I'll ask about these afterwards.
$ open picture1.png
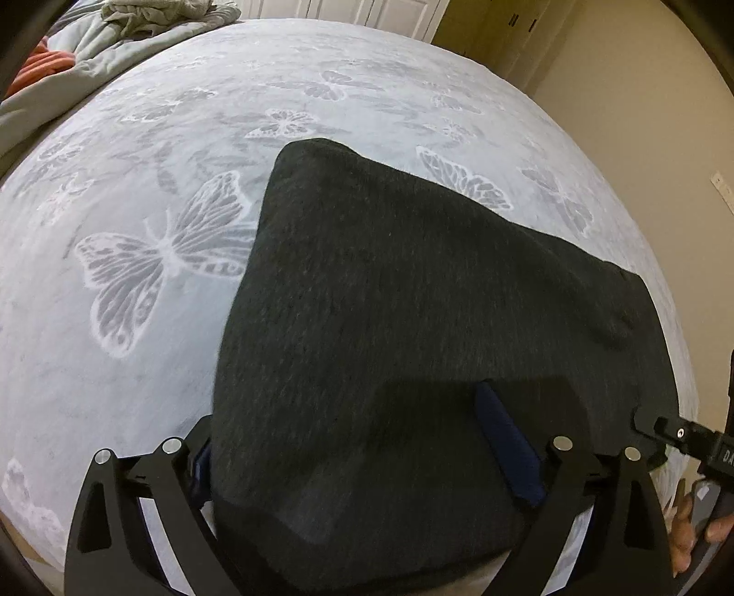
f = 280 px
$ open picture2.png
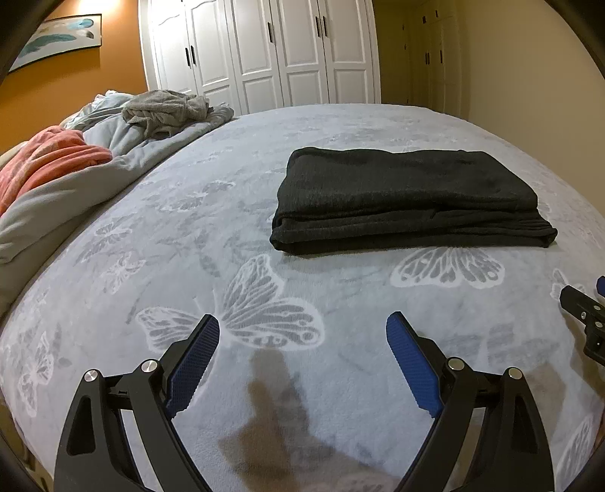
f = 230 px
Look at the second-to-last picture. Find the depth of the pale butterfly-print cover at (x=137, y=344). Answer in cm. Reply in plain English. The range from the camera to the pale butterfly-print cover at (x=137, y=344) is 10.1 centimeters.
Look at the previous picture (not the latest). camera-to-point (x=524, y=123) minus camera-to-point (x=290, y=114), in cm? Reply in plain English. The camera's distance to point (x=524, y=123) is greater than its distance to point (x=290, y=114) by 21.3 centimeters.
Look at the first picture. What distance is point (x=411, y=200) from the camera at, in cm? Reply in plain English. The z-distance from the camera to point (x=411, y=200) is 14.6 centimeters.
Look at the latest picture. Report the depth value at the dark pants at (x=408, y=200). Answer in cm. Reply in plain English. The dark pants at (x=408, y=200) are at a depth of 17.5 centimeters.
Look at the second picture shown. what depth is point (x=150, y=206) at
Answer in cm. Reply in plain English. The distance from the camera to point (x=150, y=206) comes out to 35.2 centimeters.
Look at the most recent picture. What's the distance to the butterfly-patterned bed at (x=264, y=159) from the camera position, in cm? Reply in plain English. The distance between the lens and the butterfly-patterned bed at (x=264, y=159) is 43.4 centimeters.
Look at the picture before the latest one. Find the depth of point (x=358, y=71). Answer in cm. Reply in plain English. Point (x=358, y=71) appears at a camera distance of 34.7 centimeters.
